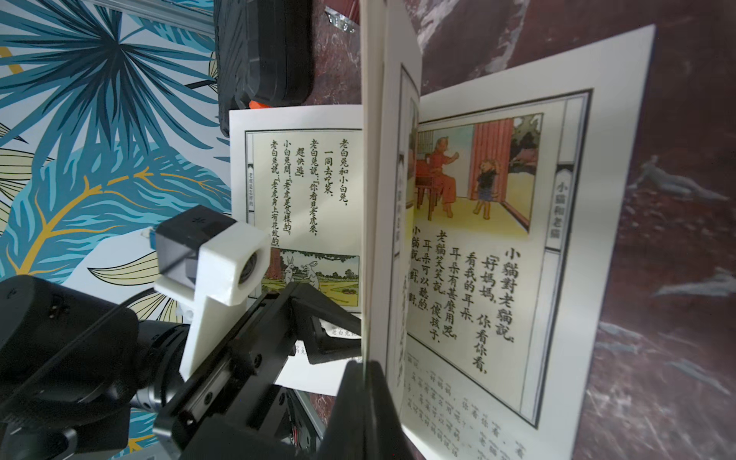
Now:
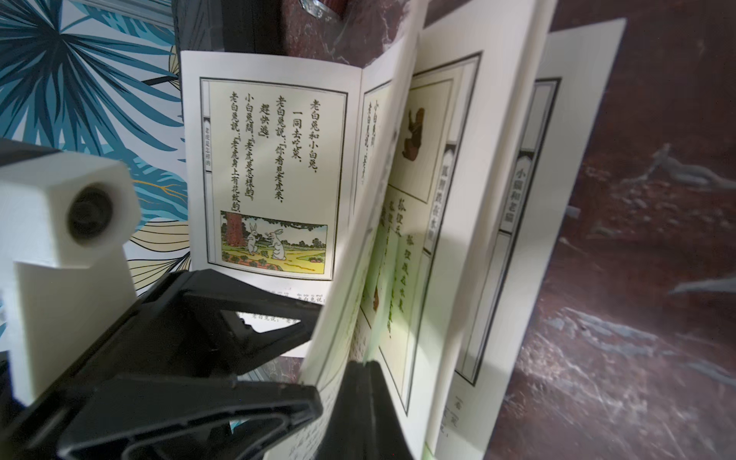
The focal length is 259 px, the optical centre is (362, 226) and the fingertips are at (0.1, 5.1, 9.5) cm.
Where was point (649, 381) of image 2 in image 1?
[634, 377]
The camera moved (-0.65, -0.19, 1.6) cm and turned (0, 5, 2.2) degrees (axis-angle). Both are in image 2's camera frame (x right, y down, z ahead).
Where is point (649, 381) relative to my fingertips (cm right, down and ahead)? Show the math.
In image 1: (634, 377)
Lens distortion: small
Without the rotation = (634, 377) rotated by (0, -5, -2.2) degrees = (595, 355)
Disparity in x = 595 - 649 = -54 px
Pixels from centre = 595 - 362 = 233 px
Depth = (focal length * move right - pixels from centre * move ahead) / disparity = (259 * (-0.65) - 233 * 1.6) / (-54) = (-168.35 - 372.8) / (-54) = -541.15 / (-54) = 10.0 cm
Right of the camera ~ 11.2 cm
Down from the camera ~ 5.6 cm
Offset = (right, down, depth) - fingertips = (11.2, 5.6, 10.0) - (0.1, 5.1, 9.5) = (11.1, 0.5, 0.5) cm
Would the fingertips close on that exact spot? no
